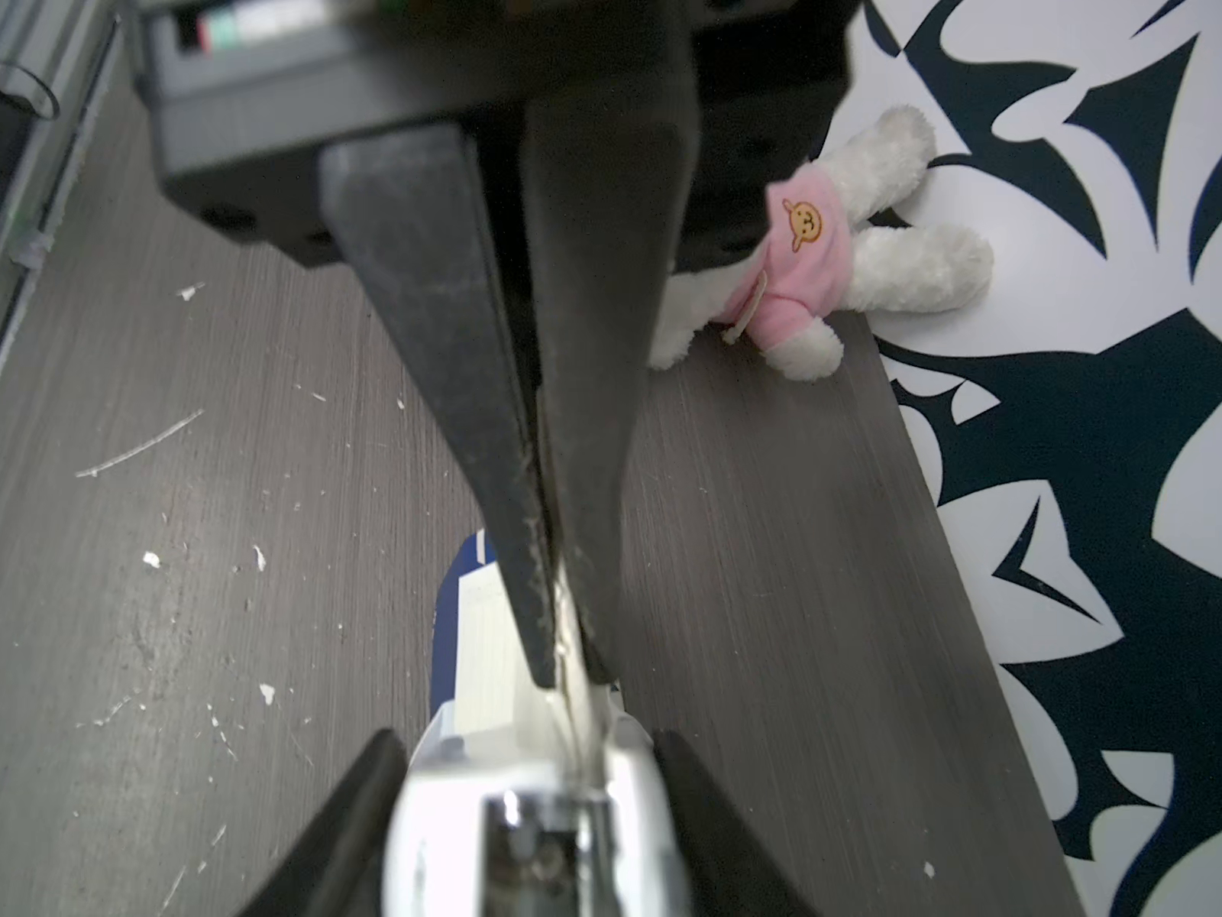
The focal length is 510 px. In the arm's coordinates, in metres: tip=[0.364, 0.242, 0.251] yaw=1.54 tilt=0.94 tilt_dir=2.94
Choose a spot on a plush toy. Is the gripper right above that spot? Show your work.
Plush toy: at (815, 269)
Spot straight below the gripper: (454, 739)
Gap right in the image: about 0.255 m
Gap up in the image: about 0.315 m
Image right, in the arm's axes = (cos(yaw), sin(yaw)) = (cos(1.54), sin(1.54)) = (0.031, 1.000)
Image up, in the arm's axes = (-sin(yaw), cos(yaw)) = (-1.000, 0.031)
Move = gap right * image right + gap up * image up = 0.255 * (0.031, 1.000) + 0.315 * (-1.000, 0.031) = (-0.307, 0.265) m
Target = tip + move = (0.364, 0.242) + (-0.307, 0.265) = (0.057, 0.507) m
Distance to move = sqrt((-0.307)^2 + 0.265^2) = 0.406 m
Lined up (within 0.02 m)? 0.406 >= 0.02, so no
